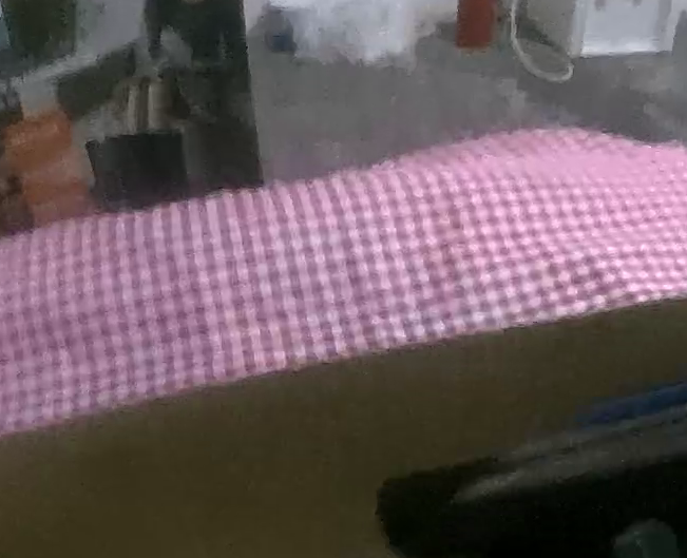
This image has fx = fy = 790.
The distance from the camera to the point at (298, 128) comes out to 133.7 cm.
The Euclidean distance from the point at (413, 26) to the point at (298, 128) measures 41.2 cm.
Comparing the point at (218, 160) with the point at (413, 26), the nearer to the camera is the point at (218, 160).
Seen from the camera, the point at (395, 21) lies further off than the point at (550, 405) by about 132.1 cm.
From where the picture was taken, the point at (643, 212) is about 38.2 cm away.
The image puts the point at (188, 521) at a depth of 21.0 cm.
